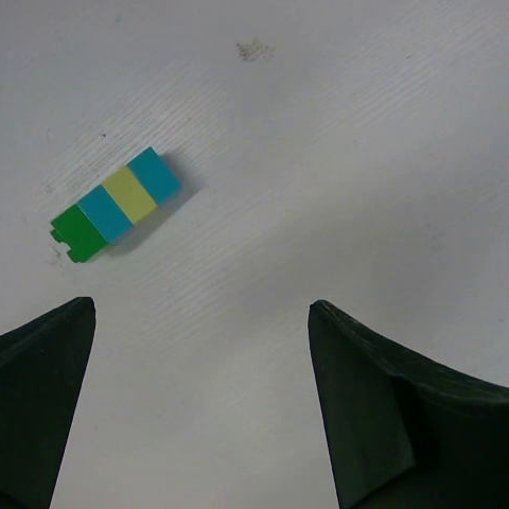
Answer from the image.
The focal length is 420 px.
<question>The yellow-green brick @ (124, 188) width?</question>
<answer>About 1.8 cm.</answer>
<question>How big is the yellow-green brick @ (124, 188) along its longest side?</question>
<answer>About 3.2 cm, I think.</answer>
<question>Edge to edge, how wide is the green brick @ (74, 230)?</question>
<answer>Something like 1.8 cm.</answer>
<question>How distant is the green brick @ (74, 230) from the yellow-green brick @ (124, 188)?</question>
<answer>The distance is about 3.9 cm.</answer>
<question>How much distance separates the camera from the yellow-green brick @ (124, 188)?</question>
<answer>About 25.0 cm from the camera.</answer>
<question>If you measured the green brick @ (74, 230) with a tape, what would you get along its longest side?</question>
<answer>It's 3.0 cm long.</answer>
